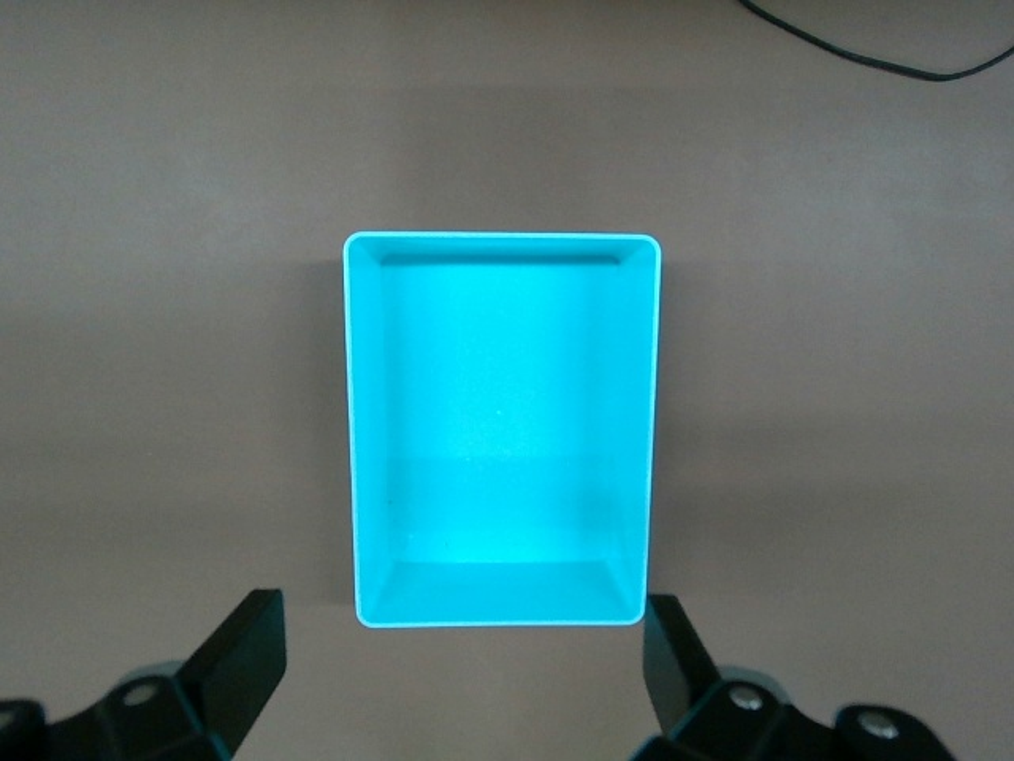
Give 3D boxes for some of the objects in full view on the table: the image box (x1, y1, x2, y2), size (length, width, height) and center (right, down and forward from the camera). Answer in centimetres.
blue plastic tray: [344, 233, 661, 626]; [31.8, 24.1, 9.7]; [-0.4, 3.9, 53.5] cm

